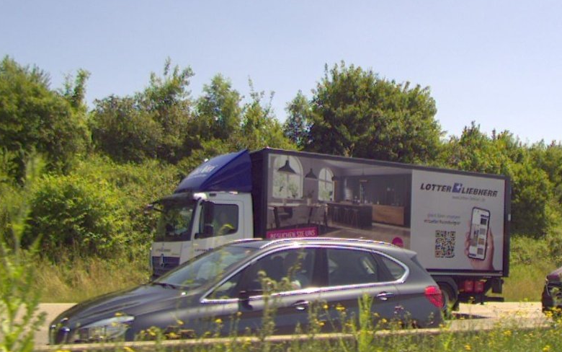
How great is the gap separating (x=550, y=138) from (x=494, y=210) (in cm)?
3320

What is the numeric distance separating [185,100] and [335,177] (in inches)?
824

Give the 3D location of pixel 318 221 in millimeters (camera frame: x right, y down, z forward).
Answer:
(831, 967, 15775)

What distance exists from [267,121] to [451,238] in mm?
18026

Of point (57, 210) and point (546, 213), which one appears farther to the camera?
point (546, 213)

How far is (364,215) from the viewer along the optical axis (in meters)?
16.4

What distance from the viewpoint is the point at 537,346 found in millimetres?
4149

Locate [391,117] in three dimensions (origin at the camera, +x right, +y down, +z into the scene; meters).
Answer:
(5.71, -2.82, 36.65)

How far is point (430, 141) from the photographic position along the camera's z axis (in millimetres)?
38470

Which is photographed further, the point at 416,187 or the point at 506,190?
the point at 506,190

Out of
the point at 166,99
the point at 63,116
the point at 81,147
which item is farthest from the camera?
the point at 166,99

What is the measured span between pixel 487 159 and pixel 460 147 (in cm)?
304

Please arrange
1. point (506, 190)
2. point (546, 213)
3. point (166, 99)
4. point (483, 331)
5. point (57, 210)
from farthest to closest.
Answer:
point (546, 213) → point (166, 99) → point (57, 210) → point (506, 190) → point (483, 331)

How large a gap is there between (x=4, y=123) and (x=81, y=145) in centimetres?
398

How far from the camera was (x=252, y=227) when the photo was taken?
15.2 metres

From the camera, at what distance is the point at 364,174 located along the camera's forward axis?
16421 millimetres

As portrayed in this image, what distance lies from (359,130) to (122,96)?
11564mm

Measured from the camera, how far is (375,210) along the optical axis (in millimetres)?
16555

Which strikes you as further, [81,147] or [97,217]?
[81,147]

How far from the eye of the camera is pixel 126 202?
2792 centimetres

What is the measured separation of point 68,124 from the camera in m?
30.0

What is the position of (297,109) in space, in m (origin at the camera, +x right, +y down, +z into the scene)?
(0.88, -3.30, 37.75)

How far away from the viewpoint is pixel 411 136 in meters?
37.7
